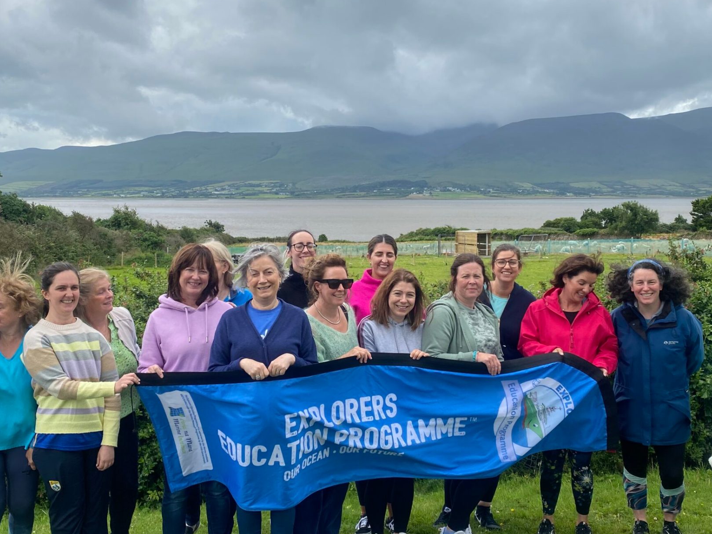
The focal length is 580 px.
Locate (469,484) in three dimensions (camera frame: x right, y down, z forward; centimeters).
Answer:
(96, 185, 491)

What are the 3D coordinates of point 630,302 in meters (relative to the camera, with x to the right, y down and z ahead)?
(2.40, 0.31, 5.01)

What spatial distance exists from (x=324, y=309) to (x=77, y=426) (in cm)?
199

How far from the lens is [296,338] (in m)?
4.38

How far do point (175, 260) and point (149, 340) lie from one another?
0.67m

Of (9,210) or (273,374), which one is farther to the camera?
(9,210)

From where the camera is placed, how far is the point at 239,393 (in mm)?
4301

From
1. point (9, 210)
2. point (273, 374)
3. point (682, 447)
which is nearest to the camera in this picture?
point (273, 374)

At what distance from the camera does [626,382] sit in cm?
492

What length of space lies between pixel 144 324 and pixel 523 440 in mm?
4822

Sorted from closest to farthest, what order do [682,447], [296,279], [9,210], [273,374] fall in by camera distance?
[273,374] < [682,447] < [296,279] < [9,210]

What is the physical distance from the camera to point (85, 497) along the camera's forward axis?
4251 millimetres

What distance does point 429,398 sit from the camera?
15.4ft

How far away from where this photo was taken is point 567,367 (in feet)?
15.6

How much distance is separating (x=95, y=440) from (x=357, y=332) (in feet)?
7.04

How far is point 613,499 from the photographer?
20.9 ft

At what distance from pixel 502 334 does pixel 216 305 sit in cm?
261

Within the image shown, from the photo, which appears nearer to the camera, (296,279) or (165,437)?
(165,437)

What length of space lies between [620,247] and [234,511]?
3904 centimetres

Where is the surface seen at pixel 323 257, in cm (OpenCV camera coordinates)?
(-26, -7, 456)

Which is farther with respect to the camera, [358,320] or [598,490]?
[598,490]

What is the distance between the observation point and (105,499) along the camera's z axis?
14.3 ft

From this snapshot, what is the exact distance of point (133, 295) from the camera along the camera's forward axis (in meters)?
7.58
